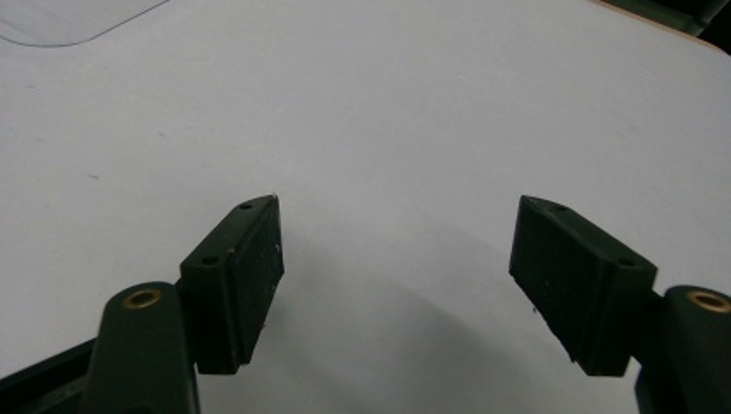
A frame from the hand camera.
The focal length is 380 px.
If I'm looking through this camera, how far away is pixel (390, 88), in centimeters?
23.3 cm
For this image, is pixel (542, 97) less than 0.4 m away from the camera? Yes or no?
Yes
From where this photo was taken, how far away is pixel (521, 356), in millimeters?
148 mm
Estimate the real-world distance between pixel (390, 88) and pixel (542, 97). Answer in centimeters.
11.0 cm
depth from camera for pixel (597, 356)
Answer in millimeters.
75 mm
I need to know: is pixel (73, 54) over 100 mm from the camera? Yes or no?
Yes
